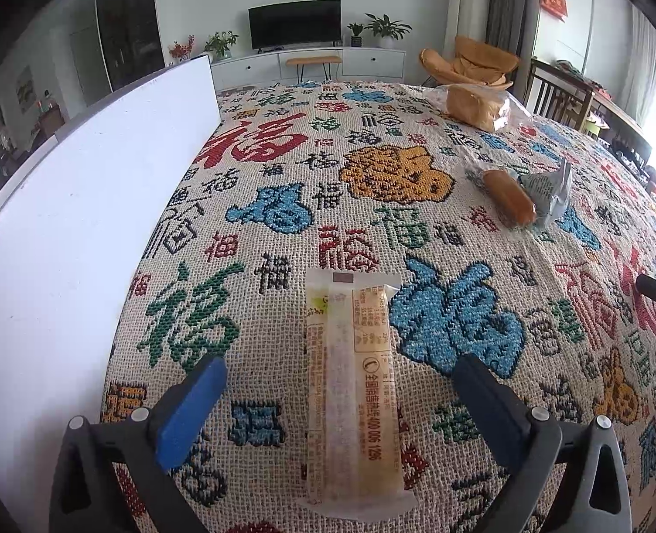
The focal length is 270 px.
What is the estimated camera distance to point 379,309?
10.8 centimetres

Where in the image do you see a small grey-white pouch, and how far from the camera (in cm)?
[548,193], 15.4 cm

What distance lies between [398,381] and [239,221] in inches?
5.28

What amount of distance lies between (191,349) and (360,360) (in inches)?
3.17

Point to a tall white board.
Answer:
(73, 223)

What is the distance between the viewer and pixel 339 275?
12.3 centimetres

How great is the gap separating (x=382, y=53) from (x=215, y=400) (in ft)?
9.145

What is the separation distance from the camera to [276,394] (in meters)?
0.101

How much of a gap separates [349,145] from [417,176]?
0.241ft

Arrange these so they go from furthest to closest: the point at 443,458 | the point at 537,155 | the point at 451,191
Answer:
the point at 537,155 > the point at 451,191 > the point at 443,458

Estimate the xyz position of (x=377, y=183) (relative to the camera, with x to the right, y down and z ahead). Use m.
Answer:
(0.035, -0.061, 0.188)

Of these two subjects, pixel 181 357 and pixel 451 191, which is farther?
pixel 451 191

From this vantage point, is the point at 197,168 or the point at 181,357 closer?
the point at 181,357

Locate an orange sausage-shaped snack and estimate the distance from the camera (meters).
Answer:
[509,195], 0.160 meters

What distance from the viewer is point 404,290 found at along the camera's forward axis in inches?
5.16

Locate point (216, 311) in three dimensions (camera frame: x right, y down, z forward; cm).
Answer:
(-5.7, 2.2, 12.7)

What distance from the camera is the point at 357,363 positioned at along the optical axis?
9.6cm

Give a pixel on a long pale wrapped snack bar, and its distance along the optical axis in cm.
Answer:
(350,389), 9.1 cm

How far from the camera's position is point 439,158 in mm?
215

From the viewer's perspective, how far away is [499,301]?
0.405ft

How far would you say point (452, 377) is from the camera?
0.100 meters
